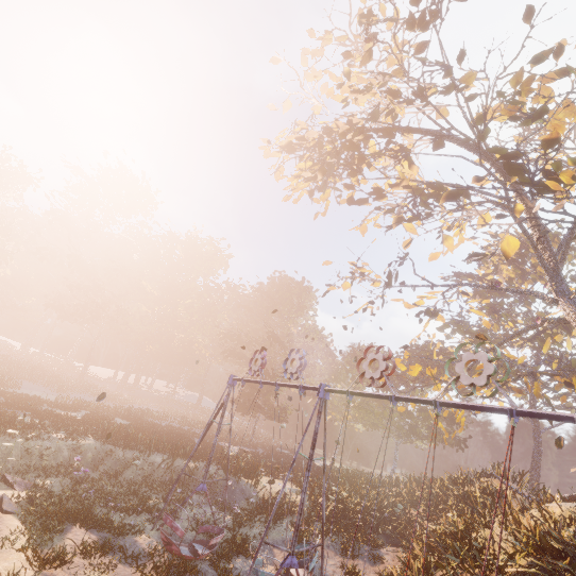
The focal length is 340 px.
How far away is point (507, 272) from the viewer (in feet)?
134

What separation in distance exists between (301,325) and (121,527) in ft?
228

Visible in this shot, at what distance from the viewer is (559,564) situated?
9.25m

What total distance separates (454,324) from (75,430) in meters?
34.6

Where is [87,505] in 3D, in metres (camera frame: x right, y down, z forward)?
(-7.31, 7.93, 11.61)

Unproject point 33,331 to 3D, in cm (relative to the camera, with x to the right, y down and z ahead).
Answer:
(-4648, 796, 5909)

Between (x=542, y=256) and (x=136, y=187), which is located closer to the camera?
(x=542, y=256)

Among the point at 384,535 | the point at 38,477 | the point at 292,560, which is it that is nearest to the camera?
the point at 292,560

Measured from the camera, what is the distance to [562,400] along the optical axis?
23485 mm

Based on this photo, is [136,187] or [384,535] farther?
[136,187]

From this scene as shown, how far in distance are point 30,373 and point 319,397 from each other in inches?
1798

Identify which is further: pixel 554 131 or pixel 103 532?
pixel 554 131

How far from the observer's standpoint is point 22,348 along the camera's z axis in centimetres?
5814

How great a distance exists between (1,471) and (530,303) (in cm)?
4829

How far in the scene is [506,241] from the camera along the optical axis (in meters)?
15.2

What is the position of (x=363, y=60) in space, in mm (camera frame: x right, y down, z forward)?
(3189, -9709, 15286)

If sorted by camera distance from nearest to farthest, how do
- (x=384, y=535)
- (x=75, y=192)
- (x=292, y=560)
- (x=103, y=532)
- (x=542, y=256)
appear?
(x=292, y=560) < (x=103, y=532) < (x=542, y=256) < (x=384, y=535) < (x=75, y=192)

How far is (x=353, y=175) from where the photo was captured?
65.8ft

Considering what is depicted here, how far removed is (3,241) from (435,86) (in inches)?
2333

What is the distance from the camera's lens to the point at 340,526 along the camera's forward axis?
1733 centimetres

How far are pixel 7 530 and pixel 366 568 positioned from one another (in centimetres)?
1392

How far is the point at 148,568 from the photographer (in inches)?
376

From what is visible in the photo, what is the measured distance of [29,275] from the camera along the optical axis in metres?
58.9
